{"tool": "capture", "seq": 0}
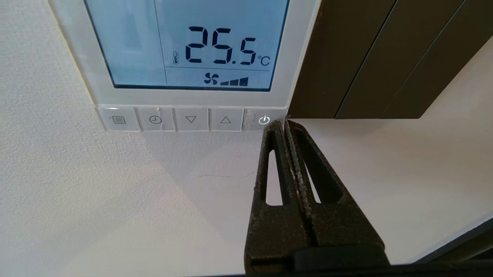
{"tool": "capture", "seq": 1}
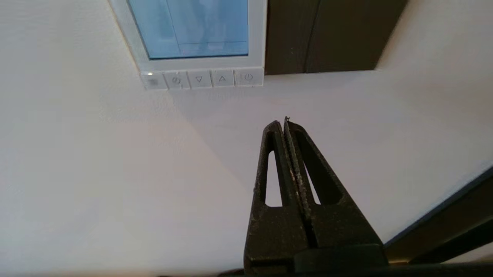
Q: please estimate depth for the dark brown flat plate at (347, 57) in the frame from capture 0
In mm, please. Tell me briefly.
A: Depth: 101 mm.
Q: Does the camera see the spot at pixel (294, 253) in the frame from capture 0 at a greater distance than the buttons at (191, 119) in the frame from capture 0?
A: no
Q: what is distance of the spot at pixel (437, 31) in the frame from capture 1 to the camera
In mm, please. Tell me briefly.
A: Looks like 170 mm.
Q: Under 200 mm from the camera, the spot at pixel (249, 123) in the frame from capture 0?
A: yes
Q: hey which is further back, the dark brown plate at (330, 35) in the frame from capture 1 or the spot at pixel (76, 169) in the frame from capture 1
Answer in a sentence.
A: It's the spot at pixel (76, 169) in the frame from capture 1.
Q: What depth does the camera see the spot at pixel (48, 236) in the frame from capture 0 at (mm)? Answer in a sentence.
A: It's roughly 212 mm from the lens.
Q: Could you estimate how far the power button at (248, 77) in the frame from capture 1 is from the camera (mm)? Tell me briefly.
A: Roughly 166 mm.
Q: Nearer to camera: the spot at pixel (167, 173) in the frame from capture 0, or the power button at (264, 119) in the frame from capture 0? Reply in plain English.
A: The power button at (264, 119) in the frame from capture 0, by the look of it.
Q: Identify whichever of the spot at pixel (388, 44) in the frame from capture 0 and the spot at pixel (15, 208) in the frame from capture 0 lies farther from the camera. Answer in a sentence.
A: That's the spot at pixel (15, 208) in the frame from capture 0.
